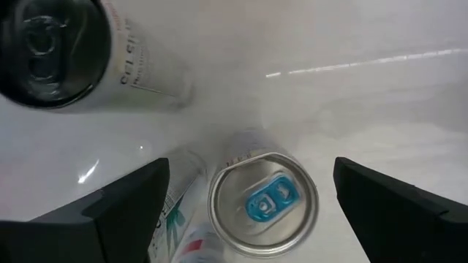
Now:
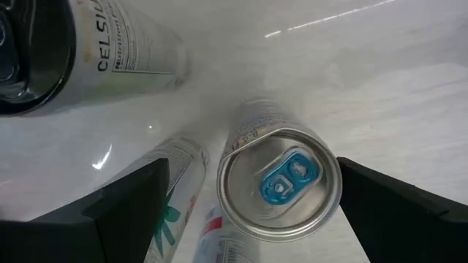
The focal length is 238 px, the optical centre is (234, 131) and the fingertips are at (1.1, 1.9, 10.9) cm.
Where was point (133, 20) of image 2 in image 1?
[153, 48]
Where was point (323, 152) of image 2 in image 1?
[305, 178]
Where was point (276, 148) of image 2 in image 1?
[264, 170]
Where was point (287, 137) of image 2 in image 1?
[275, 162]
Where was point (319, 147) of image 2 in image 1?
[302, 174]
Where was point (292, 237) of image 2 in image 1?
[272, 254]
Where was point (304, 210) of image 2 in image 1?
[283, 230]
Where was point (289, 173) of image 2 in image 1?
[273, 194]
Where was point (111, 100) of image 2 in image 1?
[121, 110]
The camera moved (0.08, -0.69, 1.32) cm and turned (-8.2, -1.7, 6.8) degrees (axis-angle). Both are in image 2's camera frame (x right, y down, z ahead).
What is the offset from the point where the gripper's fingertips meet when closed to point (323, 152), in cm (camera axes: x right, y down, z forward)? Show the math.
In image 1: (305, 178)
Lens distortion: small
Corrected for the turn = (305, 178) rotated by (8.2, 1.7, -6.8) degrees = (315, 135)
Shift in y = 135 − 152 = -17 px
Pixels from centre = 135 − 131 = 4 px
Depth = (focal length × move down − pixels from centre × move ahead) ÷ shift = (238 × (-0.69) − 4 × 1.32) ÷ (-17) = (-164.22 − 5.28) ÷ (-17) = -169.5 ÷ (-17) = 10.0 cm
Right of the camera = (x − centre x) × depth ÷ focal length = (323 − 234) × 10.0 ÷ 238 = 3.7 cm
Down from the camera = (y − centre y) × depth ÷ focal length = (152 − 131) × 10.0 ÷ 238 = 0.9 cm
Offset = (right, down, depth) − fingertips = (3.7, 0.9, 10.0) − (1.1, 1.9, 10.9) = (2.6, -1.0, -0.9) cm
Between the fingers? maybe
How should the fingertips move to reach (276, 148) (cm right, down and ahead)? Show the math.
In image 1: (264, 170)
Lens distortion: small
Corrected for the turn = (264, 170) rotated by (8.2, 1.7, -6.8) degrees = (273, 132)
Shift in y = 132 − 148 = -16 px
Pixels from centre = 132 − 131 = 1 px
Depth = (focal length × move down − pixels from centre × move ahead) ÷ shift = (238 × (-0.69) − 1 × 1.32) ÷ (-16) = (-164.22 − 1.32) ÷ (-16) = -165.54 ÷ (-16) = 10.3 cm
Right of the camera = (x − centre x) × depth ÷ focal length = (276 − 234) × 10.3 ÷ 238 = 1.8 cm
Down from the camera = (y − centre y) × depth ÷ focal length = (148 − 131) × 10.3 ÷ 238 = 0.7 cm
Offset = (right, down, depth) − fingertips = (1.8, 0.7, 10.3) − (1.1, 1.9, 10.9) = (0.7, -1.2, -0.6) cm
Between the fingers? maybe
